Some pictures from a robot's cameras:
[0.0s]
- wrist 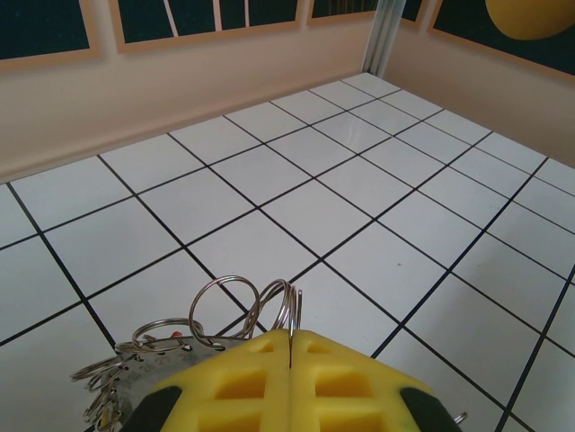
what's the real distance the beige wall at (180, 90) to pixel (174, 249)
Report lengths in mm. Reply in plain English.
Looks like 290 millimetres.
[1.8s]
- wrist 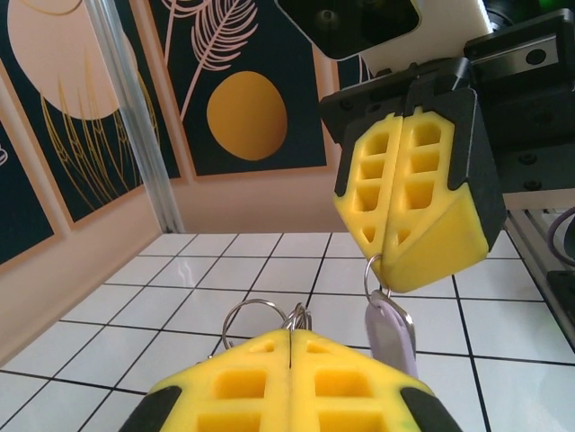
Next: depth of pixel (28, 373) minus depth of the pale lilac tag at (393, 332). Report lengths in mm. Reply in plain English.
by 363 millimetres
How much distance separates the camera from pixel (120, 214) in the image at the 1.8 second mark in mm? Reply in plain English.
Close to 763 millimetres.
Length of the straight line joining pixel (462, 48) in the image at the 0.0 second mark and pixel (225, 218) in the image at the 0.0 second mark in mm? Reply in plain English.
Approximately 627 millimetres.
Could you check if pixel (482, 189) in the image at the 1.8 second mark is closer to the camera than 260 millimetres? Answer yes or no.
Yes.
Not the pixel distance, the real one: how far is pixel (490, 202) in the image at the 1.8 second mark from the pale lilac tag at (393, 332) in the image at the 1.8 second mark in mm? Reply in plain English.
That's roughly 60 millimetres.
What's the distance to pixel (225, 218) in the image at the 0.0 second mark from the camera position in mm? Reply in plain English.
It's roughly 399 millimetres from the lens.
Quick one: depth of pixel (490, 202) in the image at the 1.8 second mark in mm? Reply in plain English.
It's 126 millimetres away.
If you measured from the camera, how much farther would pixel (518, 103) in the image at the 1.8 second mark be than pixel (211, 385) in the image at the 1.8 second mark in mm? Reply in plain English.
Looks like 70 millimetres.
